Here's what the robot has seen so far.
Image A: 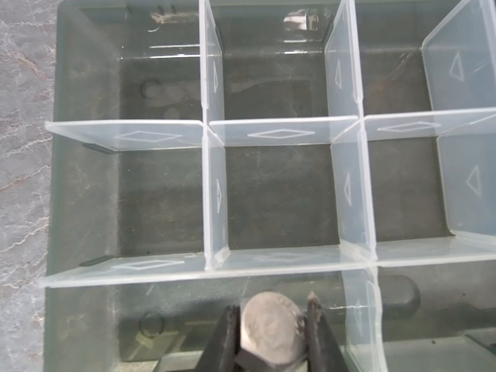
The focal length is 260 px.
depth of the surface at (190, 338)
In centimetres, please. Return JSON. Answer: {"estimate_cm": 16.8}
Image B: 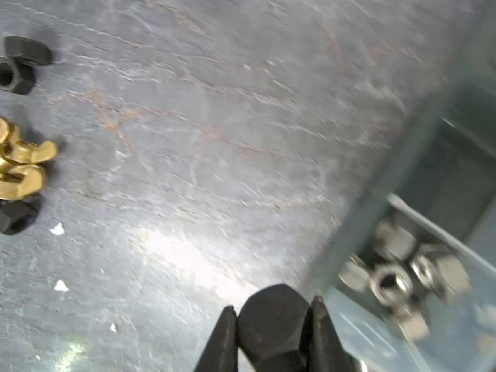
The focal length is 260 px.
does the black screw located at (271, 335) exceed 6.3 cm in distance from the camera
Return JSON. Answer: {"estimate": true}
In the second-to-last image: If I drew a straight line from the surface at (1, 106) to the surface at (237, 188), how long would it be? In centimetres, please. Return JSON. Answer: {"estimate_cm": 16.9}
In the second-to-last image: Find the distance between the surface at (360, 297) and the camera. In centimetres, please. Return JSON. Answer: {"estimate_cm": 13.2}
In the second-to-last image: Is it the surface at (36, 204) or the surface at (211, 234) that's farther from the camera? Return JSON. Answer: {"estimate": "surface at (36, 204)"}
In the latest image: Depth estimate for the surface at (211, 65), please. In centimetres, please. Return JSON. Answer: {"estimate_cm": 17.6}
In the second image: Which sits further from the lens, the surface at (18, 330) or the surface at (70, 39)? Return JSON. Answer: {"estimate": "surface at (18, 330)"}
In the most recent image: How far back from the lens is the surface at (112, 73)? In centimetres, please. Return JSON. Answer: {"estimate_cm": 18.8}
